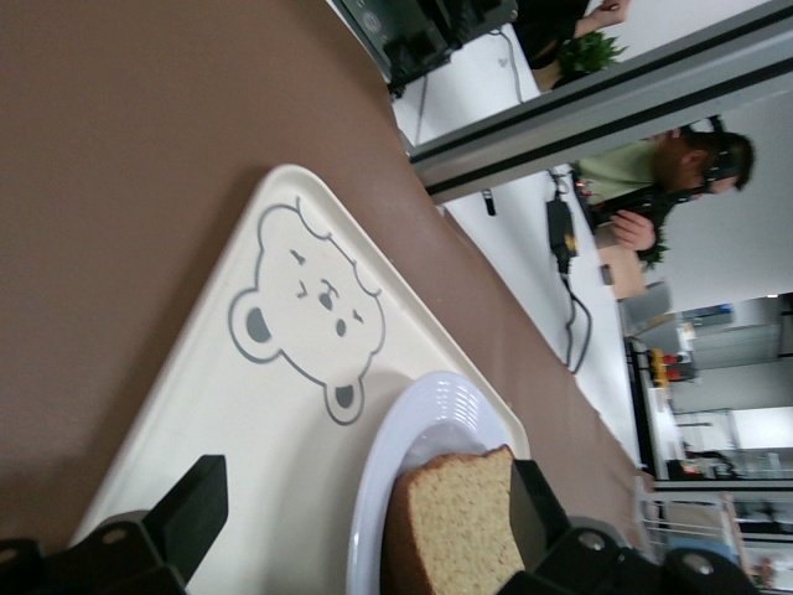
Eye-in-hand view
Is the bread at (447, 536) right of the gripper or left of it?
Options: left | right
right

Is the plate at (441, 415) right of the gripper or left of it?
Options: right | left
right

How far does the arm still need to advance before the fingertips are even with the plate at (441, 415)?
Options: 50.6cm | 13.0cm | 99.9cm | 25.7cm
13.0cm

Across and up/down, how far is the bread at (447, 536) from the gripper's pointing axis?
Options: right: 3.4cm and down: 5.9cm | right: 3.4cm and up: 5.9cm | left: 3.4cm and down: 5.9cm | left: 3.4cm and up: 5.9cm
right: 3.4cm and down: 5.9cm

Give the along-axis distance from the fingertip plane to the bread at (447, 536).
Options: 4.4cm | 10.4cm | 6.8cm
6.8cm

